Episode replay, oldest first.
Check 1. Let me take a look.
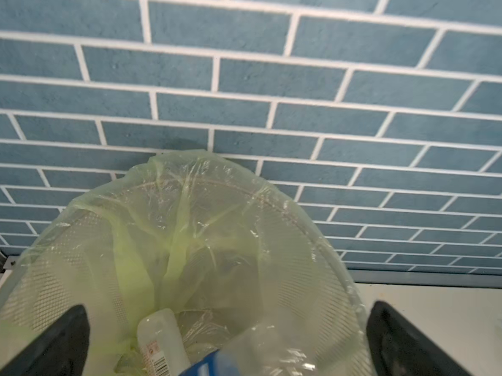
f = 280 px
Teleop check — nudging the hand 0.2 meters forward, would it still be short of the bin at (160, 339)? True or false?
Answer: false
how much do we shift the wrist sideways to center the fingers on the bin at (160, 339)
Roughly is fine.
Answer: 0.08 meters left
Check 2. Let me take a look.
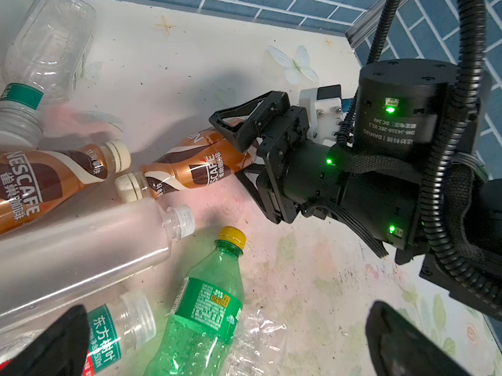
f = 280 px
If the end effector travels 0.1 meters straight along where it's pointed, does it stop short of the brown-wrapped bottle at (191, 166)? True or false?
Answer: true
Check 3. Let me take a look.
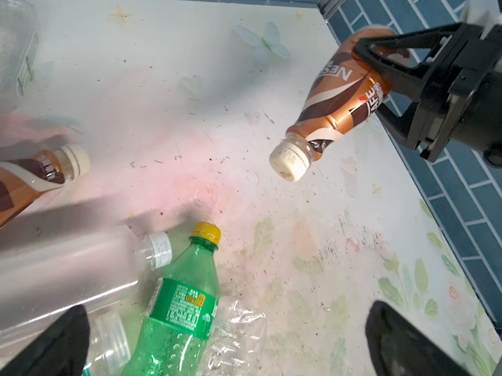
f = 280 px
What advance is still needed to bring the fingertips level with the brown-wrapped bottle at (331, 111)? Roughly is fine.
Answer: 0.16 meters
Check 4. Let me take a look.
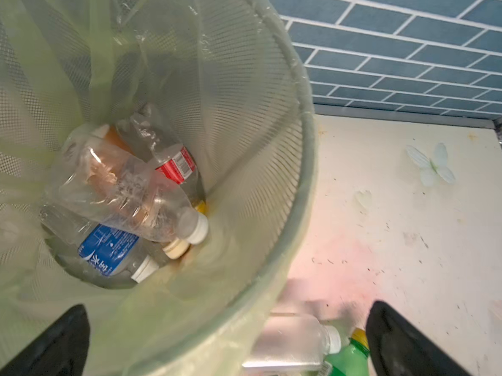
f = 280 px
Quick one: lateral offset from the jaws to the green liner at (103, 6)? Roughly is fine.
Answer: 0.10 meters left
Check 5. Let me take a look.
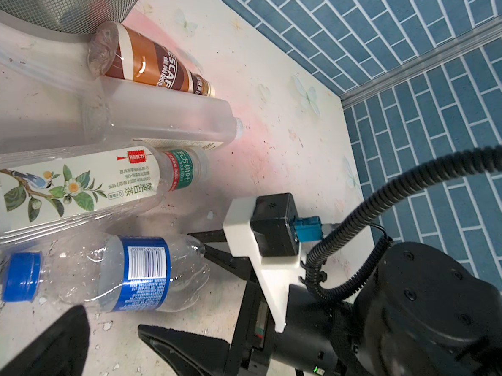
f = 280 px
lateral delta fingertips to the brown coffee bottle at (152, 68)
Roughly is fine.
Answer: 0.08 meters left
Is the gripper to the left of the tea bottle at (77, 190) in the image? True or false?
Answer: false
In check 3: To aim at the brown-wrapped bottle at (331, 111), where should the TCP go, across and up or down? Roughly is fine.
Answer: 0.09 meters right; 0.01 meters up
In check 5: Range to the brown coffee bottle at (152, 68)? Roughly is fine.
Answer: 0.31 meters
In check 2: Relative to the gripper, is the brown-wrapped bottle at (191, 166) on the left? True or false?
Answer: true
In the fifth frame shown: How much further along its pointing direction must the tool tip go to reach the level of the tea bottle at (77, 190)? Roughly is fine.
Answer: 0.12 meters
